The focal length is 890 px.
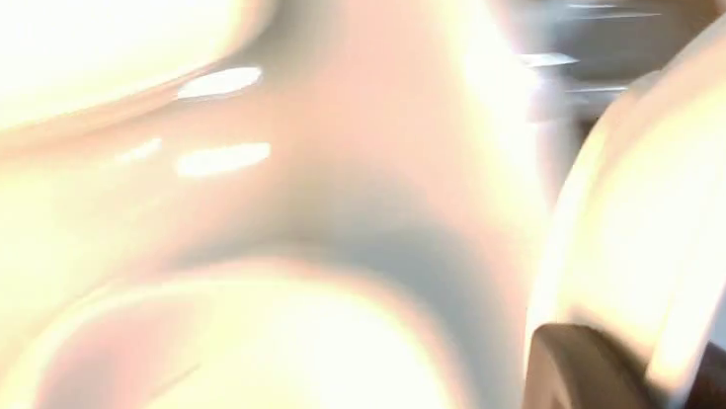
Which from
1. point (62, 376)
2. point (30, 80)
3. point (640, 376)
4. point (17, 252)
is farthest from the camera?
point (17, 252)

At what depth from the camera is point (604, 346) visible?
0.113 meters

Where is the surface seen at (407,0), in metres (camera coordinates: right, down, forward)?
(0.019, -0.090, 0.395)

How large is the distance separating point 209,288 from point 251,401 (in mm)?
39

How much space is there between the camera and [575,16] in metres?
0.412

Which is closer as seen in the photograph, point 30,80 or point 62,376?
point 62,376

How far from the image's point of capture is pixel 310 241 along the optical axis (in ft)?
1.252

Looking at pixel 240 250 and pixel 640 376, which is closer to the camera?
pixel 640 376

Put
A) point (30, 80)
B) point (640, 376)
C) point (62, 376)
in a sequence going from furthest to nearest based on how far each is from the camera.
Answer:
point (30, 80), point (62, 376), point (640, 376)

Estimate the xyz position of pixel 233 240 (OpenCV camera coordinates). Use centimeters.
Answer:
(-5.4, 1.5, 37.1)

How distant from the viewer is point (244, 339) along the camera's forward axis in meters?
0.235

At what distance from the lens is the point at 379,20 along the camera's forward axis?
15.35 inches

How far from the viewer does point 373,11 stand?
1.279 ft

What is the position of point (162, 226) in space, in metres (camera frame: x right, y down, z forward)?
(-0.083, 0.009, 0.362)

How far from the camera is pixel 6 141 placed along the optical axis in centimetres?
34.6

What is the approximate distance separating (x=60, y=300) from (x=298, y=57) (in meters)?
0.143

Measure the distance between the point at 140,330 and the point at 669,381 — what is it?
0.472ft

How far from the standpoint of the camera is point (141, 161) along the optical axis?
1.190ft

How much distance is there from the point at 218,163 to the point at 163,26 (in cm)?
9.4

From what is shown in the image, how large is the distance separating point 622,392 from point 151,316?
0.460 ft

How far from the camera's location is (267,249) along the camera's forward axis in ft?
1.231

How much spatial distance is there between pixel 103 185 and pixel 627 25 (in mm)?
248
